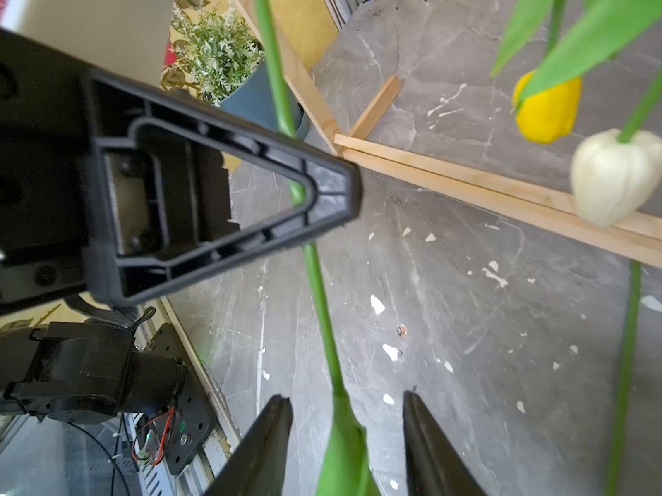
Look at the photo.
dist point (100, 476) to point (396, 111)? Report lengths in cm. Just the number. 62
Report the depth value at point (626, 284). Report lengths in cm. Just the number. 20
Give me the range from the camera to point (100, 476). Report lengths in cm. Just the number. 38
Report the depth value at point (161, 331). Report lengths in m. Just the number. 0.44
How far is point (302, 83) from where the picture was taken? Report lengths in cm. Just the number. 33
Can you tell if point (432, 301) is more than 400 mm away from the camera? no
